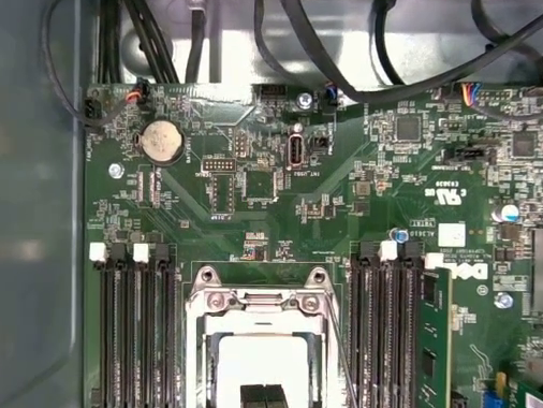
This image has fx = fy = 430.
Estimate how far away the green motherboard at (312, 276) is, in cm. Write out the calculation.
Actual size ≈ 22.4 cm
Edge pixels: (85, 273), (531, 280)
Apparent size = √((531 − 85)² + (280 − 273)²) = 446 px
Depth = focal length × actual size / apparent size = 430 × 22.4 / 446 = 21.6 cm
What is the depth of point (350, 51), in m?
0.224
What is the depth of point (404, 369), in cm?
20.9
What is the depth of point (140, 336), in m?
0.213
